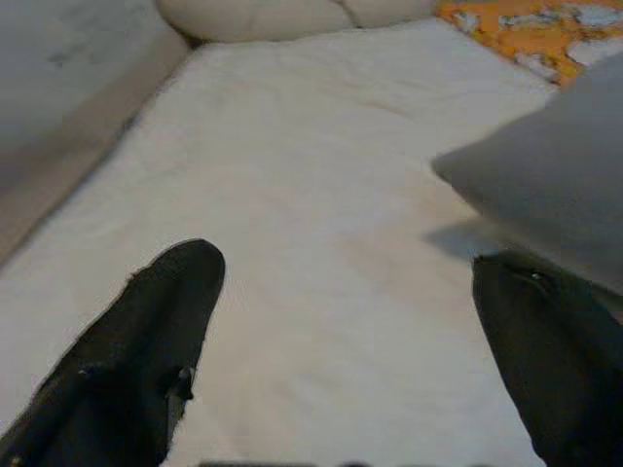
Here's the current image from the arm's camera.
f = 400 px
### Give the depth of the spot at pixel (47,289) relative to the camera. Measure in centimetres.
36.5 cm

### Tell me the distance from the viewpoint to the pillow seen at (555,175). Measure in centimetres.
26.8 cm

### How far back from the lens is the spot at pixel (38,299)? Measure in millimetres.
357 mm

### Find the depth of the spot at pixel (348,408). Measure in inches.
10.4 in

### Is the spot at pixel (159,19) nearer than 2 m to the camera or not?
yes

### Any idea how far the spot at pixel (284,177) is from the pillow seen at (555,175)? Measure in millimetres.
307 mm

